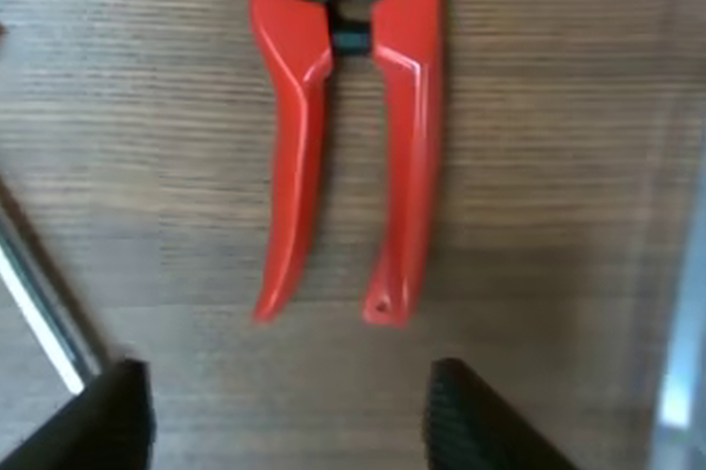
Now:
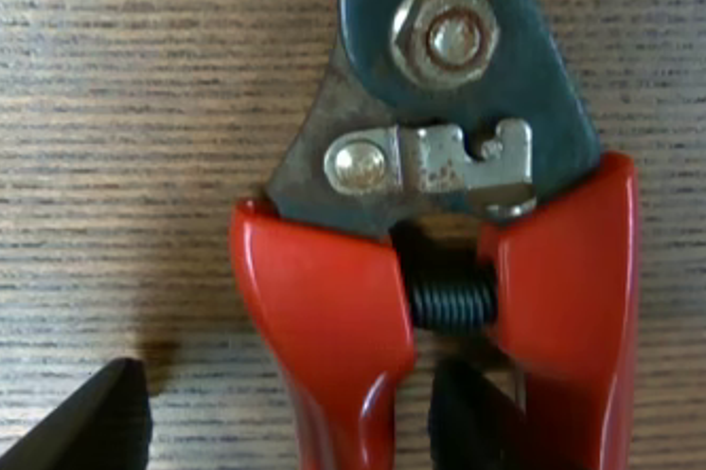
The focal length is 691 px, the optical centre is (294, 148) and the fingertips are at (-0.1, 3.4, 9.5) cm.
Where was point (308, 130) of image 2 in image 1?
out of view
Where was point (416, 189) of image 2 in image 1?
out of view
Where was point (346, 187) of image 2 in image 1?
out of view
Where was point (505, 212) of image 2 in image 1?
out of view
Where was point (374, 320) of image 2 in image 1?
[313, 37]
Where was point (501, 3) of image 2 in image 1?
out of view
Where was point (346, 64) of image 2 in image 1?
out of view
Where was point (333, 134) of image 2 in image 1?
out of view
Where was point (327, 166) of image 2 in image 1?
out of view
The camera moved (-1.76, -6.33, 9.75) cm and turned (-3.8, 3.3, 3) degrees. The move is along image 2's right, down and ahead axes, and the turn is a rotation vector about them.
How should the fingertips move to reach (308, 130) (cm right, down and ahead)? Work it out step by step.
Match in image 1: out of view, so can't triangulate
Depth ≈ 8.3 cm
Right of the camera = (x − centre x) × depth / focal length = (308 − 294) × 8.3 / 691 = 0.2 cm
Down from the camera = (y − centre y) × depth / focal length = (130 − 148) × 8.3 / 691 = -0.2 cm
From the fingertips = (right, down, depth) − fingertips = (0.2, -0.2, 8.3) − (-0.1, 3.4, 9.5) = (0.3, -3.6, -1.2) cm
Between the fingers? no
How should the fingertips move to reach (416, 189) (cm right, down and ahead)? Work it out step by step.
Match in image 1: out of view, so can't triangulate
Depth ≈ 8.2 cm
Right of the camera = (x − centre x) × depth / focal length = (416 − 294) × 8.2 / 691 = 1.4 cm
Down from the camera = (y − centre y) × depth / focal length = (189 − 148) × 8.2 / 691 = 0.5 cm
From the fingertips = (right, down, depth) − fingertips = (1.4, 0.5, 8.2) − (-0.1, 3.4, 9.5) = (1.5, -2.9, -1.3) cm
Between the fingers? no
